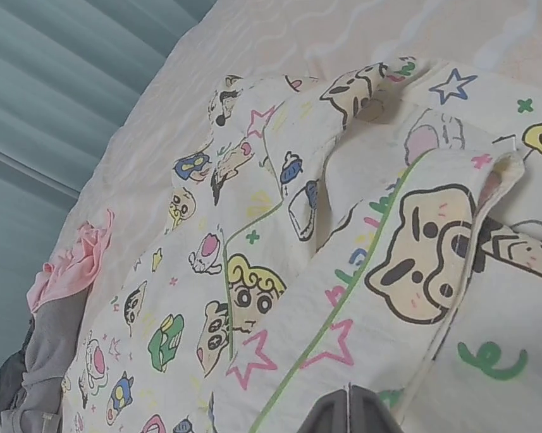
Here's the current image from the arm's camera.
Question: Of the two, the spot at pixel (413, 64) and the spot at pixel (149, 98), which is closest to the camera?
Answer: the spot at pixel (413, 64)

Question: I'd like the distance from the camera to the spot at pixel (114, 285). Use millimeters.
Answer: 431 mm

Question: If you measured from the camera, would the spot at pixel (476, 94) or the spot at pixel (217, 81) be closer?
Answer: the spot at pixel (476, 94)

